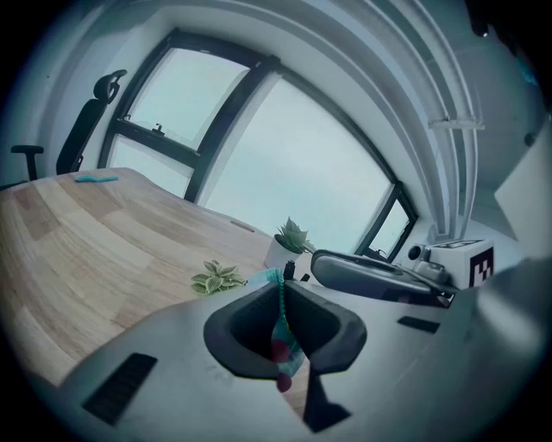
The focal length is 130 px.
farther of the surface at <190, 150> and the surface at <329, 198>: The surface at <329, 198>
the surface at <266, 123> camera distance: 30.6 inches
which nearer the surface at <333, 318> vs the surface at <291, 198>: The surface at <333, 318>
foreground pick, the surface at <342, 270> vs the surface at <385, 161>: The surface at <342, 270>
est. distance the surface at <385, 161> to the surface at <190, 150>: 65.2 inches
